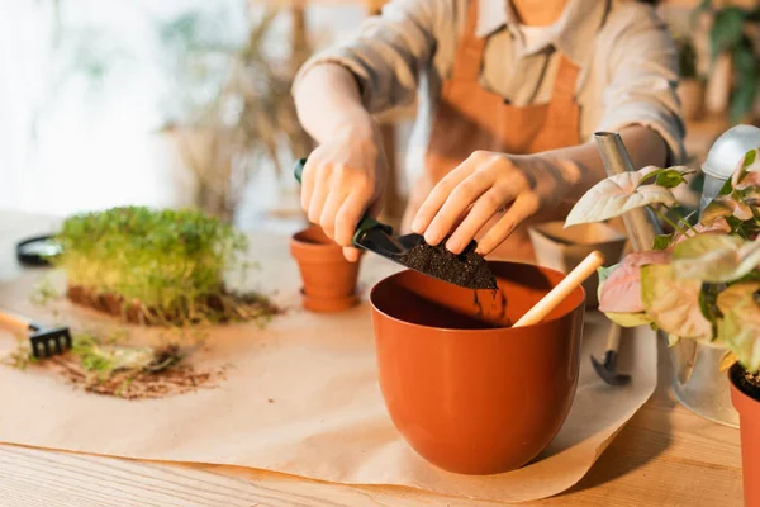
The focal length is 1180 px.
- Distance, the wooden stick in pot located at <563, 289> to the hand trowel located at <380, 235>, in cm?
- roughly 23.8 centimeters
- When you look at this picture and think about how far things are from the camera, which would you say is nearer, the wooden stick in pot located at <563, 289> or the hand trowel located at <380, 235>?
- the wooden stick in pot
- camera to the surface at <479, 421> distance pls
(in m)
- roughly 0.996 meters
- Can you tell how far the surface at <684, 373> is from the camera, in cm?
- roughly 115.4 centimeters
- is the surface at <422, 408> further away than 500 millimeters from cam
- yes
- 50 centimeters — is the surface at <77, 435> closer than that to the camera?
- no
